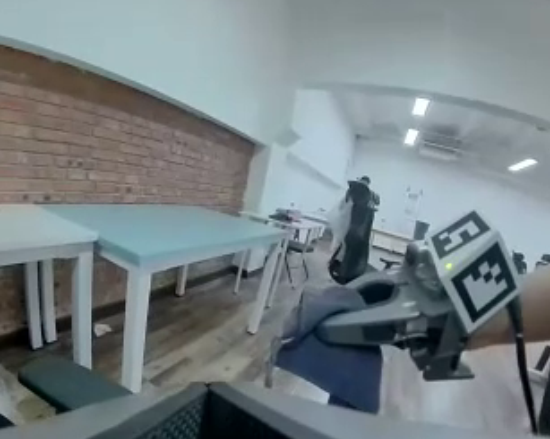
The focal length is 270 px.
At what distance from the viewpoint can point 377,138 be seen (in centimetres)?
582.6

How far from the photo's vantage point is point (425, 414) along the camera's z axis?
4.546ft

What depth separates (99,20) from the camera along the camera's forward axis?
35.83 inches

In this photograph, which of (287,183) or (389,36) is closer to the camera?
(389,36)

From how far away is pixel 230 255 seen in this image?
279.0 cm

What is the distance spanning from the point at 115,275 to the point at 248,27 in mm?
2126

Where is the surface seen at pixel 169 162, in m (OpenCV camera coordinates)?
(-0.684, -0.398, 1.693)

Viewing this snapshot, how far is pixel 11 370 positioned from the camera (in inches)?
28.27

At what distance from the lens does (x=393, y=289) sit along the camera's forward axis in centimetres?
28.8

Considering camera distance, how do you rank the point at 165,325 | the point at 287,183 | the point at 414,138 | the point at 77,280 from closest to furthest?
the point at 77,280
the point at 165,325
the point at 287,183
the point at 414,138

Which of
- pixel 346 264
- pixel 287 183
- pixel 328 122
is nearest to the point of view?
pixel 346 264

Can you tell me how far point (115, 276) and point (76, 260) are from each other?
905 mm

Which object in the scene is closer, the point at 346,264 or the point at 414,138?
the point at 346,264

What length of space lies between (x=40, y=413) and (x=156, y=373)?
58.2 centimetres

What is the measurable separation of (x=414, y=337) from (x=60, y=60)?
56.85 inches

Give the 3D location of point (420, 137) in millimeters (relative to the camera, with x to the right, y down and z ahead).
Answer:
(2983, -1685, 5458)

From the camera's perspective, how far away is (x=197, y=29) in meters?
1.50

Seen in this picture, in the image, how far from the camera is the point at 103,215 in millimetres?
954

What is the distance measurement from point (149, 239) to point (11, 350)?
1.04 metres

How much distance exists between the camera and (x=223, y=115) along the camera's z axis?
6.318 ft

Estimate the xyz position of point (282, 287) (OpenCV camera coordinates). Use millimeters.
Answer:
(92, 730, 2891)

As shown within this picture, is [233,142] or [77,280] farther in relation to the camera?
[233,142]

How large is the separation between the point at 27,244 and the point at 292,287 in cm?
268.9
